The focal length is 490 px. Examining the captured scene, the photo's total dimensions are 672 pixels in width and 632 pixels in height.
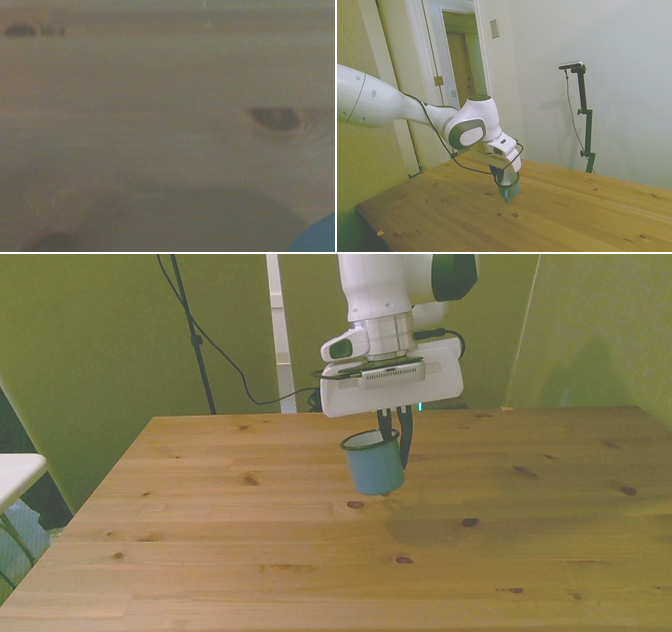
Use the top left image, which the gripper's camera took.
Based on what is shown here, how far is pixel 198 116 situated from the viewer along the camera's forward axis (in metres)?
0.267

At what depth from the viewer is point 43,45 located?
293 millimetres

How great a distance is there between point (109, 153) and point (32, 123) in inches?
1.89

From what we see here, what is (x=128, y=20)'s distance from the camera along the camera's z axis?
0.291m

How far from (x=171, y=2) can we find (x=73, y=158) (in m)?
0.106

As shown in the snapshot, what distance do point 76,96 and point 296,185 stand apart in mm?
129

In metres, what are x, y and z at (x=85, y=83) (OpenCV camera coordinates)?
(-0.046, -0.024, 0.283)

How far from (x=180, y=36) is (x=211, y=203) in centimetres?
9.7

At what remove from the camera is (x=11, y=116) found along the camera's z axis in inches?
11.14

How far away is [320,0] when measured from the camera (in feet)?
0.911

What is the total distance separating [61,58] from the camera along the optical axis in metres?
0.289

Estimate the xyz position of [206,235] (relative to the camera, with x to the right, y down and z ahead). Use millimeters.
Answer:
(20, 55, 249)

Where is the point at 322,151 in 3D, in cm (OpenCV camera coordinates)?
(7.9, 1.3, 25.2)

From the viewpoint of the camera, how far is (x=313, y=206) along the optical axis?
0.805 feet

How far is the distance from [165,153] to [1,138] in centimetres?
9.3

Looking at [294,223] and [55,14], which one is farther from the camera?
[55,14]

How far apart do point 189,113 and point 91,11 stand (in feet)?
0.289

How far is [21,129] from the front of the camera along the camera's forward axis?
0.918 ft

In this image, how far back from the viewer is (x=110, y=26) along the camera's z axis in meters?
0.292
